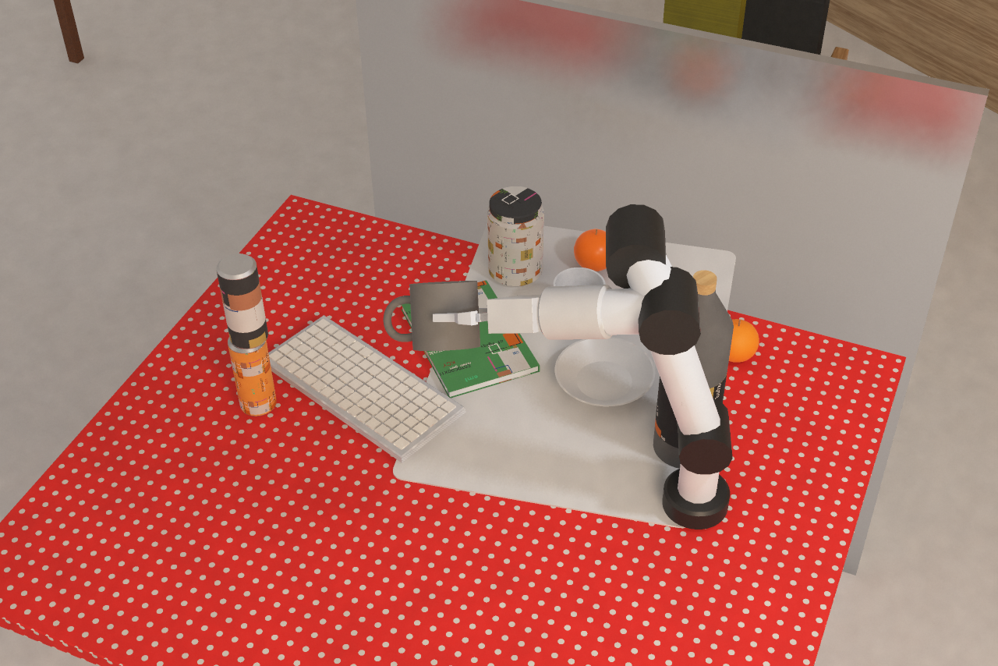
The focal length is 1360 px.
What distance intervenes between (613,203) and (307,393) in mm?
767

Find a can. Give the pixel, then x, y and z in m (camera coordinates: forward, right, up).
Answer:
[242,301], at (1.821, -0.342, 0.042)

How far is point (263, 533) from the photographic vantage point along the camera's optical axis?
5.964 ft

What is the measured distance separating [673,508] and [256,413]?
0.613 m

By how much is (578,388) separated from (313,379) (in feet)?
1.278

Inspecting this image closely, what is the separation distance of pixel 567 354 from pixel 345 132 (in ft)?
7.275

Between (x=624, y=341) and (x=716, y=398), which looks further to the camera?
(x=624, y=341)

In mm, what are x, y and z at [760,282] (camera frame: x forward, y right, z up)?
(2468, 473, 91)

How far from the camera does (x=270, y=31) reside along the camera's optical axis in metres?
4.517

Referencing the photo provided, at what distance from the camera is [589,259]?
85.21 inches

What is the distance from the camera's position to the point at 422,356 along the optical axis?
206.4 centimetres

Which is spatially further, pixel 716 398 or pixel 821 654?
pixel 821 654

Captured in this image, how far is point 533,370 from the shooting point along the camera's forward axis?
2.030m

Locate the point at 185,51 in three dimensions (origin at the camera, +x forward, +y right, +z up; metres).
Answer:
(4.428, -1.019, 0.913)

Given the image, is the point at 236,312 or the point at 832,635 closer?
the point at 236,312

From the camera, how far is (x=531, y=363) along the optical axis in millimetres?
2029

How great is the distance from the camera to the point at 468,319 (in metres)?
1.542

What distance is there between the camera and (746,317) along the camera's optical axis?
2123 mm
